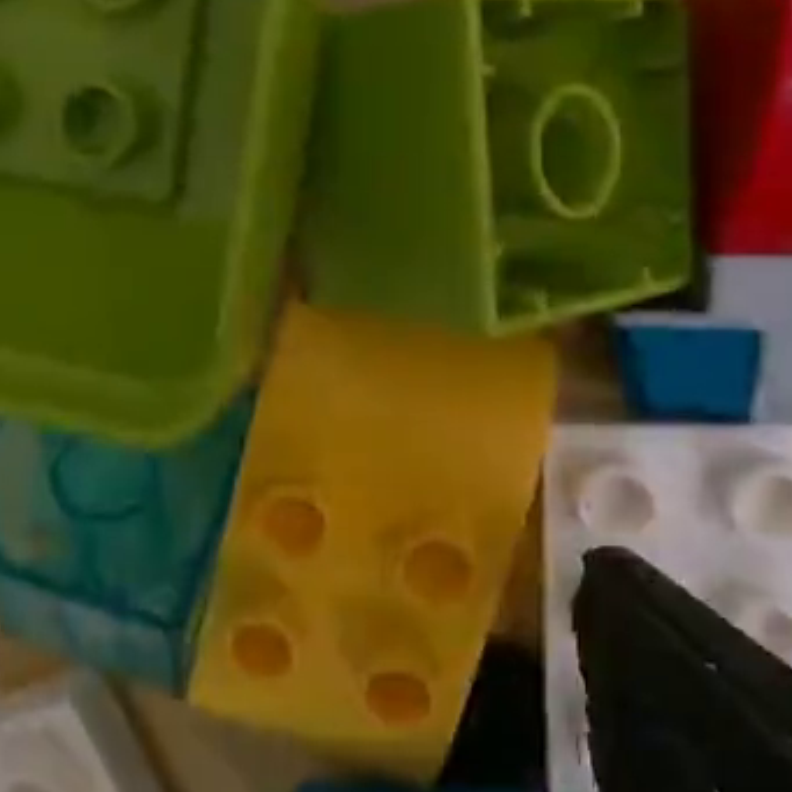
Suppose the white block at pixel (690, 556) were carried across to the other side of the gripper. Would the gripper then be to the right of it, as the camera sees it?
=> Yes.
If a person has spotted the yellow block at pixel (396, 526), is looking leftward in the picture the right advice for finding the white block at pixel (690, 556)?
=> No.
